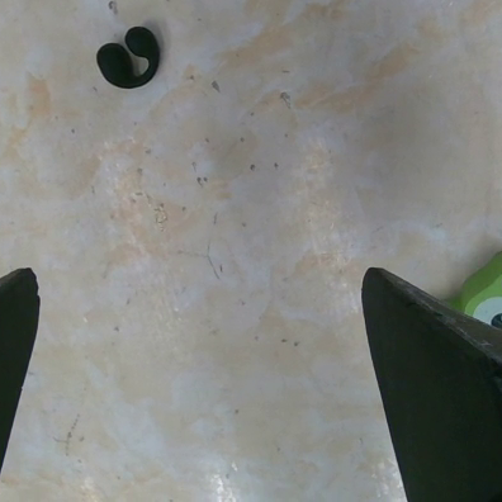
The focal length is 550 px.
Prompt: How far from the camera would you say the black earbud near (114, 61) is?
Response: 9.0 in

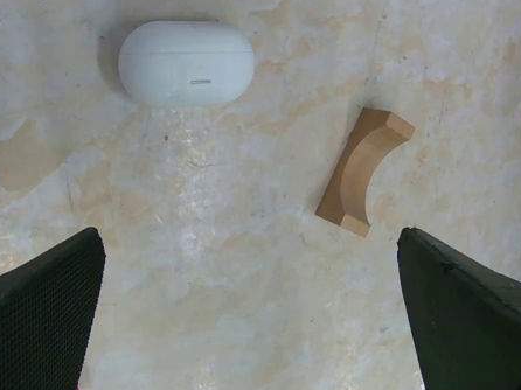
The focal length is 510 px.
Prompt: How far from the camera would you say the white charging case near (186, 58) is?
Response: 9.0 in

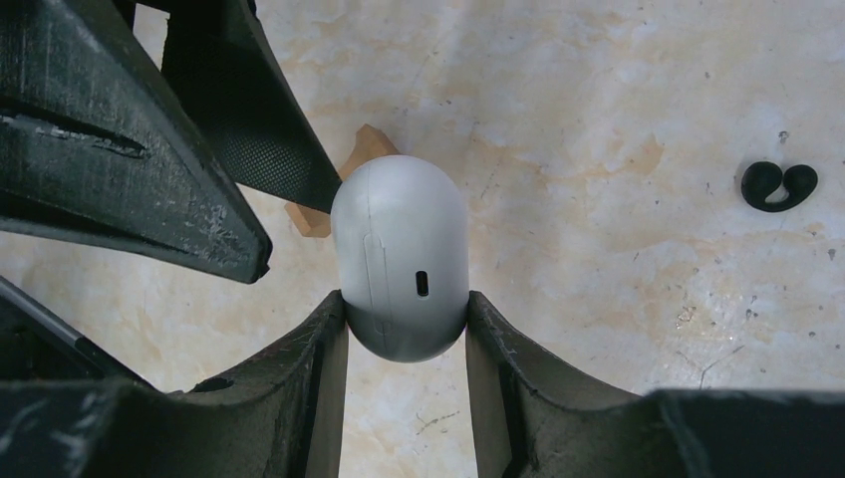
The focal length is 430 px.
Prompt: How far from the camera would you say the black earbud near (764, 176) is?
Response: 7.5 in

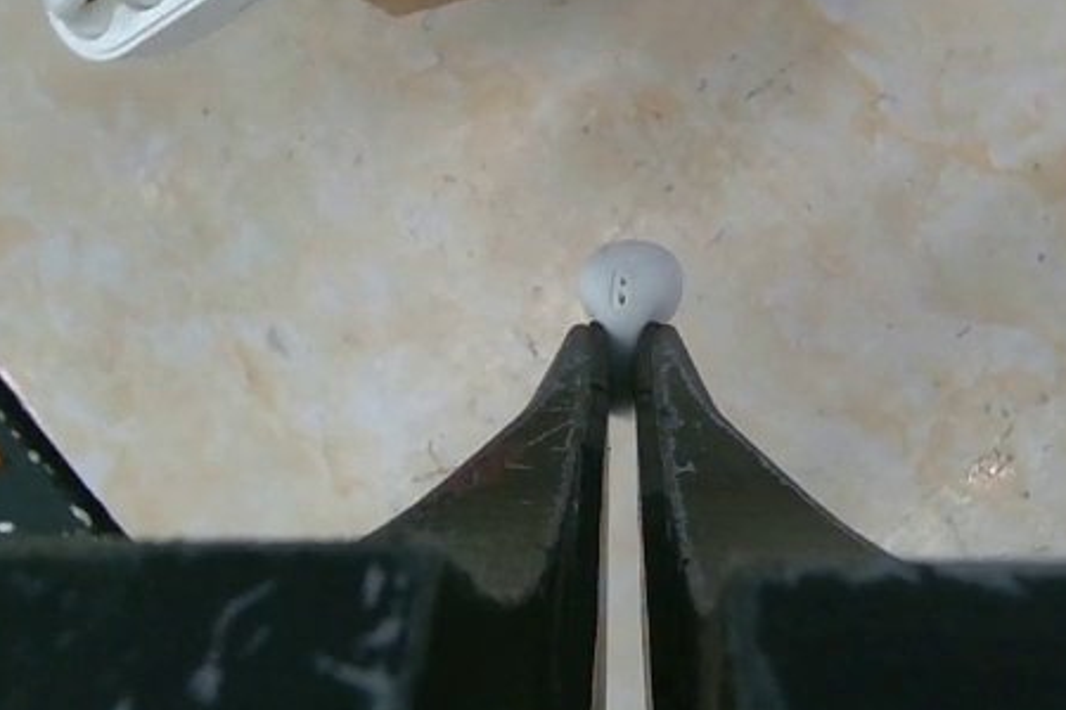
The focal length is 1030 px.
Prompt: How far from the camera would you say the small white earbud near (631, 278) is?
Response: 5.7 in

